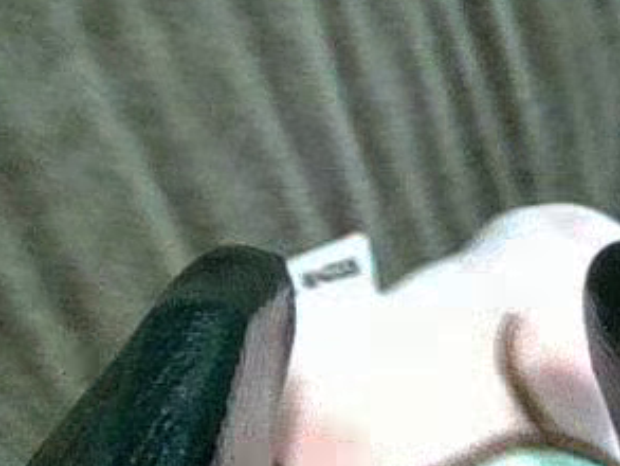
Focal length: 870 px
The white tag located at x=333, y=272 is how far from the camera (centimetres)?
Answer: 14.6
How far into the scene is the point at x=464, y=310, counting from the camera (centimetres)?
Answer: 13.2
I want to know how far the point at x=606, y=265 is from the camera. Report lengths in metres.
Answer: 0.095
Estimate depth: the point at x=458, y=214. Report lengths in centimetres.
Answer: 46.5
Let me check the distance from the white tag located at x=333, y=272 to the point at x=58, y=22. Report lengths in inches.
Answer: 9.0
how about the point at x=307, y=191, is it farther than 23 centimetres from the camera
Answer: yes
